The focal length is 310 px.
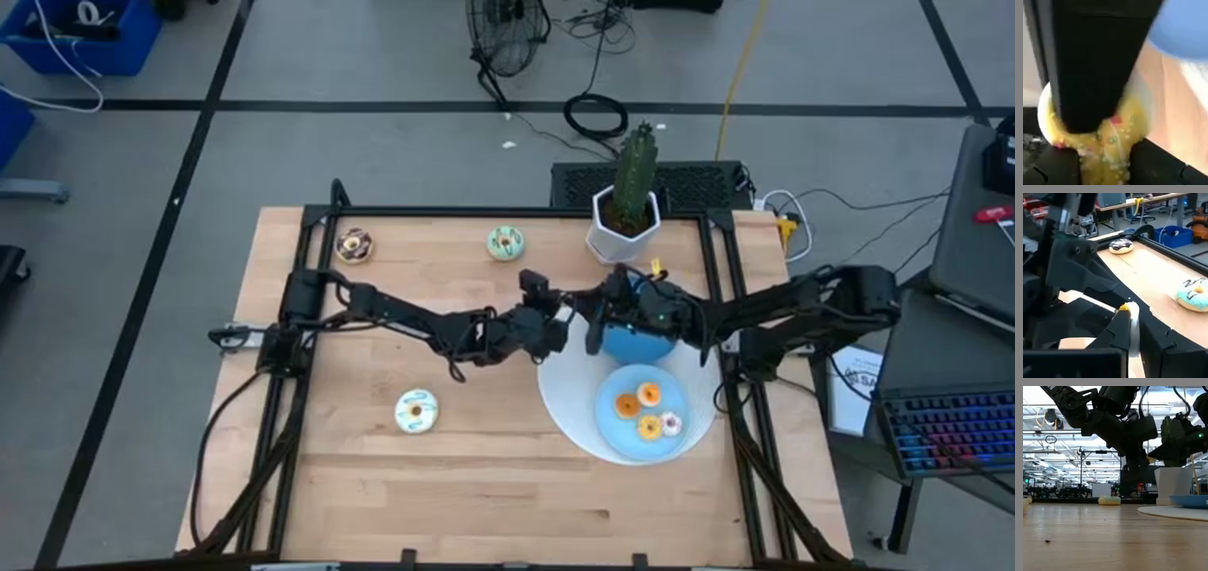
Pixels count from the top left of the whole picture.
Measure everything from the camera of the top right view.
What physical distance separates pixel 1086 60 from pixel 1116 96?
1.5 cm

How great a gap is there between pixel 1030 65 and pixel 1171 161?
0.668 feet

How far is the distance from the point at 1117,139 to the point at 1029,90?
0.639ft

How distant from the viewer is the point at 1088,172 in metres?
0.09

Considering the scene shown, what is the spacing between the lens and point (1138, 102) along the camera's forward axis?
0.09m

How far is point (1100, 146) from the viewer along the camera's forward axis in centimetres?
8.6

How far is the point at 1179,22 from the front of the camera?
264 mm

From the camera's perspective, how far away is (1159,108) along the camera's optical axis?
0.938ft

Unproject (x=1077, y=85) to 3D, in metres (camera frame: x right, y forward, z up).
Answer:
(-0.009, 0.074, 0.002)

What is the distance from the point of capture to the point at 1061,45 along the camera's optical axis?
0.213ft

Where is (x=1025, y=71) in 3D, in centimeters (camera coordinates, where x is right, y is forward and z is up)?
(-7.7, 25.8, 1.8)

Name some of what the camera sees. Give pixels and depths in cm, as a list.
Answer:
- yellow donut (1104, 165): 8.6 cm

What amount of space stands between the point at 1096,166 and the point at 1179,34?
19.3cm

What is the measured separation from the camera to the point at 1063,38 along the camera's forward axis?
64 mm

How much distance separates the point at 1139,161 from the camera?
3.19 inches
